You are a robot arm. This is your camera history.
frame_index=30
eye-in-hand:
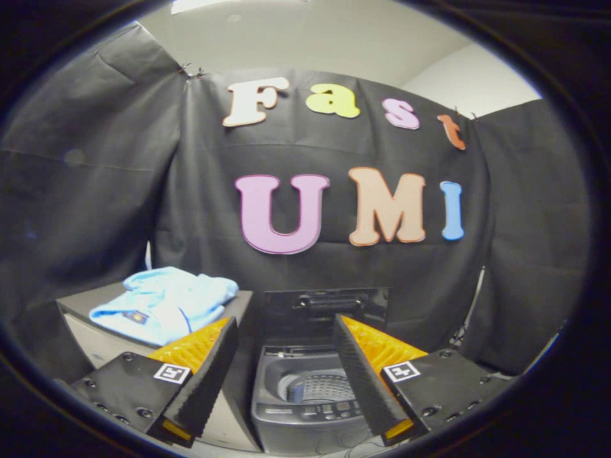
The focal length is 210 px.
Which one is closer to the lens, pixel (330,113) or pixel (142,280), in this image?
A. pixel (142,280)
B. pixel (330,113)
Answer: A
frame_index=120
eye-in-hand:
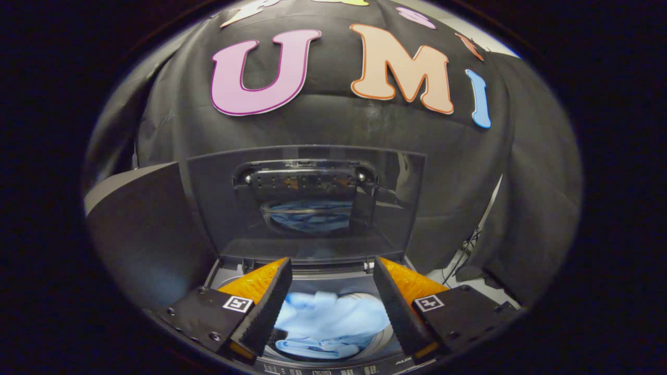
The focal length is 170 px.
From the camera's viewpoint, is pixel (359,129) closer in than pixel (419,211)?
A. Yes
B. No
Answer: A
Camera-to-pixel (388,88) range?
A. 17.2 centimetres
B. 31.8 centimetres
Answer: B
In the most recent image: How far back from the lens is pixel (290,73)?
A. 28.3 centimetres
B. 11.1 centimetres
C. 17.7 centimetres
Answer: A
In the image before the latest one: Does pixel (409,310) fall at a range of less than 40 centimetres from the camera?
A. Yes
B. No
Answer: B
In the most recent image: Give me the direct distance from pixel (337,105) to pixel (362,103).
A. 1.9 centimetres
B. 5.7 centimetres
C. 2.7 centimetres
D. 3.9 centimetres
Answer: B
